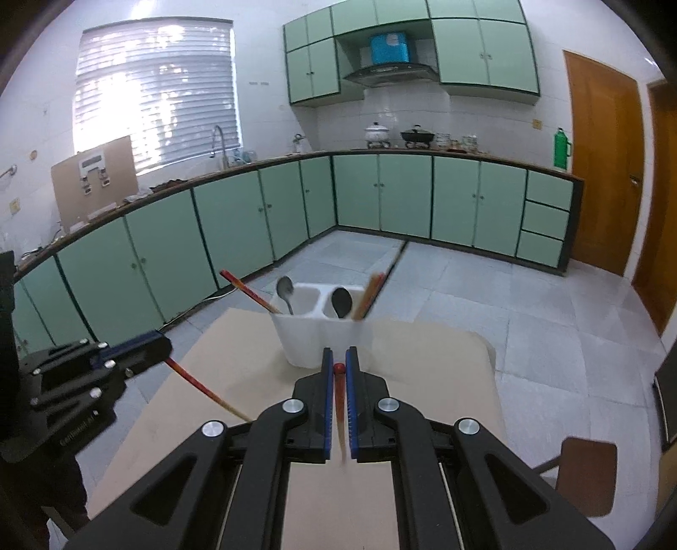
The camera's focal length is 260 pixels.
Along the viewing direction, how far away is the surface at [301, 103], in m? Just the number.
2.16
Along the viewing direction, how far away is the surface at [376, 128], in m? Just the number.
1.99
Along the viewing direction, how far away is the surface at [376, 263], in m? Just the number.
1.83
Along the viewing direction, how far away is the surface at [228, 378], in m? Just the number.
0.40
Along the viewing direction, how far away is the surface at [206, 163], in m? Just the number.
1.70
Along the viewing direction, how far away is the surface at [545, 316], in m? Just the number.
1.15
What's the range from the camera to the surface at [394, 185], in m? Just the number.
1.98
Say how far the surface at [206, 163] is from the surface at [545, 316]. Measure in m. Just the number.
2.59
